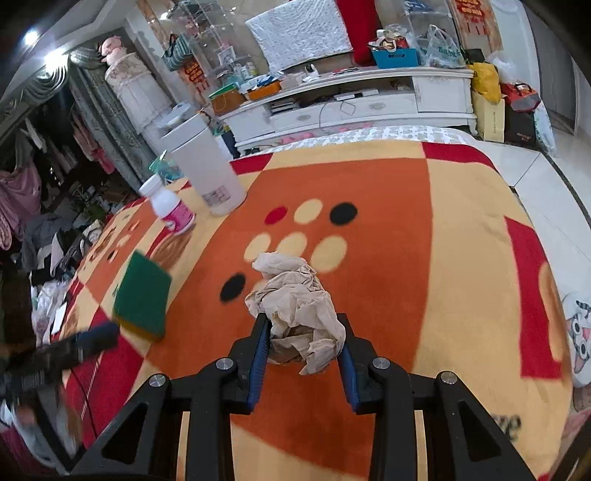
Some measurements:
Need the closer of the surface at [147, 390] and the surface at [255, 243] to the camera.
surface at [147, 390]

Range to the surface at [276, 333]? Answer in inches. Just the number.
4

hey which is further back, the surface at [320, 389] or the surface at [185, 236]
surface at [185, 236]

